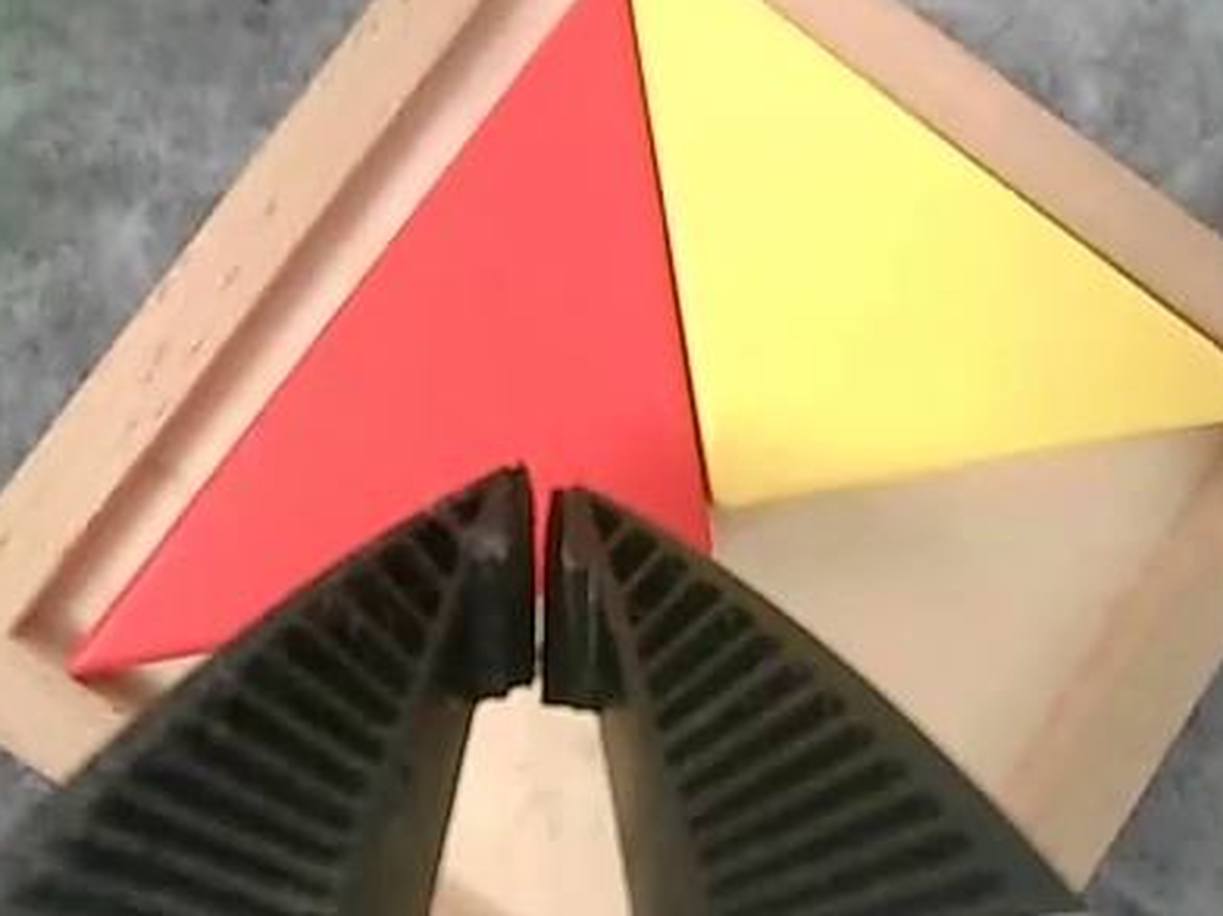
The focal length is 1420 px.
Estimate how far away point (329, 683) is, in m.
0.10
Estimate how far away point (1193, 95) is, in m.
0.17
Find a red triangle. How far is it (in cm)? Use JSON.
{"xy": [511, 336], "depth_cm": 15.4}
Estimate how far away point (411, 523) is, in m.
0.12
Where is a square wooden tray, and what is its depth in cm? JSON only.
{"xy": [1046, 604], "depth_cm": 16.7}
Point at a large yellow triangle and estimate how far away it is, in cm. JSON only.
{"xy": [896, 320], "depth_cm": 15.9}
